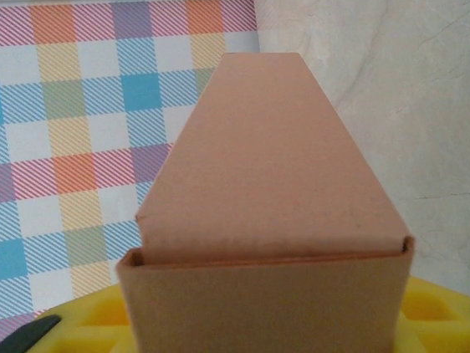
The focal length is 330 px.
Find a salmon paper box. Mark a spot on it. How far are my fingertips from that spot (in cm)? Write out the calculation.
Where the fingertips would meet: pixel (266, 277), depth ≈ 9.3 cm
Salmon paper box: pixel (277, 250), depth ≈ 4.8 cm
Ahead = object depth - fingertip depth = 4.8 - 9.3 = -4.5 cm
Right of the fingertips ≈ 0.1 cm
Down from the fingertips ≈ -2.1 cm
Total distance = √(ahead² + right² + down²) = √((-4.5)² + 0.1² + (-2.1)²) = 5.0 cm
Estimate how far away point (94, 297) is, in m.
0.070
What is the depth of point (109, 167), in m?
0.776
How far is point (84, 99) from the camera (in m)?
0.764
